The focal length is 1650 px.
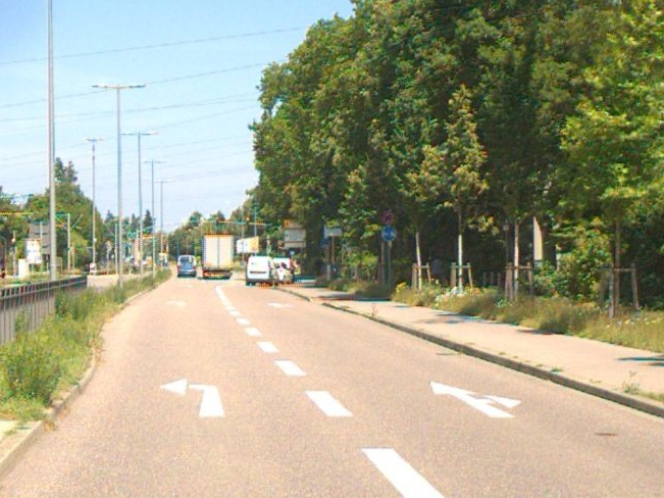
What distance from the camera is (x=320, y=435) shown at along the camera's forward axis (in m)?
14.4

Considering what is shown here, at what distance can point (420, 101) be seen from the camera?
59196 millimetres

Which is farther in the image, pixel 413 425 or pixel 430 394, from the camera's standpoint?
pixel 430 394

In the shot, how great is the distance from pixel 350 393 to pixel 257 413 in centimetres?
290

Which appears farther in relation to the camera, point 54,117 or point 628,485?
point 54,117

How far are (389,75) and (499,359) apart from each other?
38602mm

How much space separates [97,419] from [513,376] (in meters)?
8.65

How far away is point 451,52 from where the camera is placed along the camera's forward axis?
196 ft

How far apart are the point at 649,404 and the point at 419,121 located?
1674 inches

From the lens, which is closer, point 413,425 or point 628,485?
point 628,485

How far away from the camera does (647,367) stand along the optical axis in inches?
871

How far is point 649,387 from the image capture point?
18768mm

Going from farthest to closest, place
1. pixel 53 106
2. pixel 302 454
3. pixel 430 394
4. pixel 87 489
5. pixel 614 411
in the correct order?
pixel 53 106 → pixel 430 394 → pixel 614 411 → pixel 302 454 → pixel 87 489

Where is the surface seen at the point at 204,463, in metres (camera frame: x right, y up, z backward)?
(-0.95, -1.52, -12.23)

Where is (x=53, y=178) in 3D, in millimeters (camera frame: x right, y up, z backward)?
(-7031, 1718, -41321)

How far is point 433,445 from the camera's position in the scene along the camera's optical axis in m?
13.7

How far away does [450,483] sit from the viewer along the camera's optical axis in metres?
11.3

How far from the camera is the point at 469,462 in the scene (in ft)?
40.7

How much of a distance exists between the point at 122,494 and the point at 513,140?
3191 centimetres

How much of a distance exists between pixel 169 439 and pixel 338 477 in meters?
2.69

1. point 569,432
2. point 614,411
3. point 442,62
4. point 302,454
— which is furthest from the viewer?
point 442,62

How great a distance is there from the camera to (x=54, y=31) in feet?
137

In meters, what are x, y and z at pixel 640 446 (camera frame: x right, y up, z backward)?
(2.52, -1.55, -13.71)
